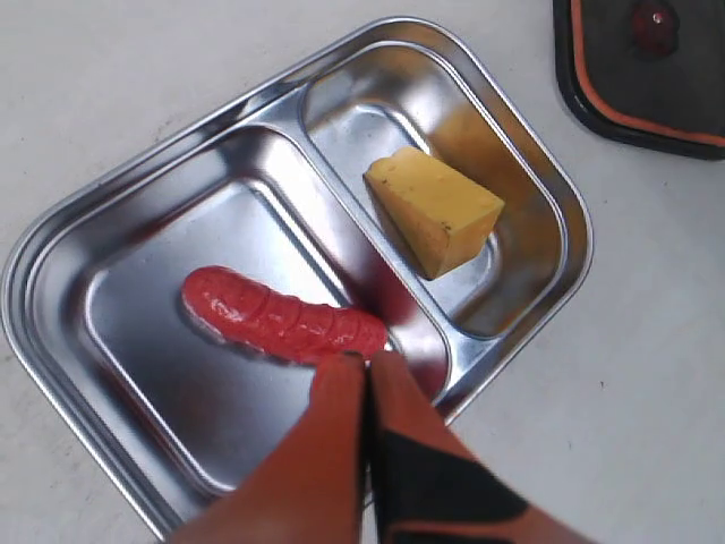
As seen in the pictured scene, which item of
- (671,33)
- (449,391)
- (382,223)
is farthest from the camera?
(671,33)

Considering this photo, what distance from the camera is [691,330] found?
0.339 m

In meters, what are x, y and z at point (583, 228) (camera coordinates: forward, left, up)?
(0.257, -0.102, 0.008)

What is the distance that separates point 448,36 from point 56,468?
24.8cm

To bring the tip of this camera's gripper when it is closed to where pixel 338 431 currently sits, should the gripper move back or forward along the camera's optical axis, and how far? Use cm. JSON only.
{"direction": "back", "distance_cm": 3.5}

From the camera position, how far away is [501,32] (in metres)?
0.349

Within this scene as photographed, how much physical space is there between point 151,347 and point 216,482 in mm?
65

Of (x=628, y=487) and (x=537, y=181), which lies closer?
(x=537, y=181)

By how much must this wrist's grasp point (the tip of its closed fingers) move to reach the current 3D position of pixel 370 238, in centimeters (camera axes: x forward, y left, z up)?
(11.9, -0.3, 3.5)

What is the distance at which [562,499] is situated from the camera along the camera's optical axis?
0.289 metres

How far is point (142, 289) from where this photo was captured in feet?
0.818

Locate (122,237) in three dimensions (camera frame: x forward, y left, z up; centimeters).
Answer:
(24.1, 10.2, 0.4)

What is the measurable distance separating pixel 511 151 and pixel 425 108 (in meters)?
0.054

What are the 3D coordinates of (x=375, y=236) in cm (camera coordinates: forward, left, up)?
(24.0, -0.7, 0.5)

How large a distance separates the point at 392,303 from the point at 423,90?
11.1cm

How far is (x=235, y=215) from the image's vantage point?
270 millimetres

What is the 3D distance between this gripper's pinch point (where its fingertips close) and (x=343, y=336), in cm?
13.0

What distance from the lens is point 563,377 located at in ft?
1.005

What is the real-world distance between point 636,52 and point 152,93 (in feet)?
0.997

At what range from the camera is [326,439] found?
0.082 meters

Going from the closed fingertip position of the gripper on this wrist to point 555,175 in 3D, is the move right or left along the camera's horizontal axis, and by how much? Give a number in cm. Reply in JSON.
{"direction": "right", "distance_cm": 8.9}

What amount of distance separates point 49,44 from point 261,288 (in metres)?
0.154

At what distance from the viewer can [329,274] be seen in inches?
10.86

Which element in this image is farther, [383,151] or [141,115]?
[383,151]

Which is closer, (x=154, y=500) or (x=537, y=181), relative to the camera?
(x=154, y=500)

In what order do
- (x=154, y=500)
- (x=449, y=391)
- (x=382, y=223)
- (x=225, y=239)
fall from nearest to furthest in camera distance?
1. (x=154, y=500)
2. (x=449, y=391)
3. (x=225, y=239)
4. (x=382, y=223)

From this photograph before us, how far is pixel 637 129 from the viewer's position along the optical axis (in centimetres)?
35.0
